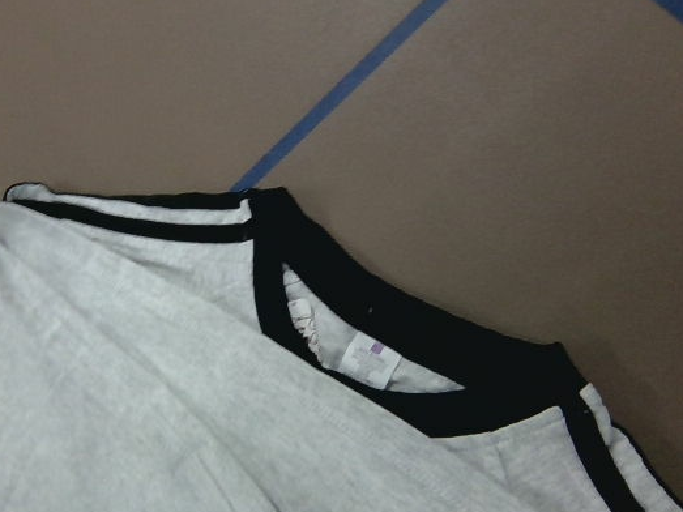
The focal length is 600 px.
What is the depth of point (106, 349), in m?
0.374
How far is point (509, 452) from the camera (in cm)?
26.5
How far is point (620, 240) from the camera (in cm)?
26.0
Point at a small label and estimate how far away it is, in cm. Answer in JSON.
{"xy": [367, 362], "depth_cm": 30.0}
